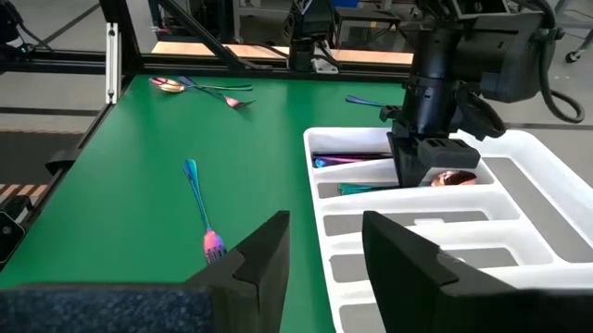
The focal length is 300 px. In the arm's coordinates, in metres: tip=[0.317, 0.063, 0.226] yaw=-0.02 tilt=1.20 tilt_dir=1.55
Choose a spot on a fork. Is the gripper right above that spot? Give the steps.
Fork: pixel (215, 249)
Spot straight below the gripper: below the image
Error right in the image ≈ -0.101 m
Error up in the image ≈ 0.123 m
Image right, in the arm's axes = (cos(yaw), sin(yaw)) = (cos(-0.02), sin(-0.02)) = (1.000, -0.020)
Image up, in the arm's axes = (-sin(yaw), cos(yaw)) = (0.020, 1.000)
Move = error right × image right + error up × image up = -0.101 × (1.000, -0.020) + 0.123 × (0.020, 1.000) = (-0.099, 0.125) m
New position = tip + move = (0.317, 0.063) + (-0.099, 0.125) = (0.218, 0.188) m
Distance to move = √((-0.099)² + 0.125²) = 0.159 m
Lined up (within 0.02 m)? 0.159 ≥ 0.02, so no
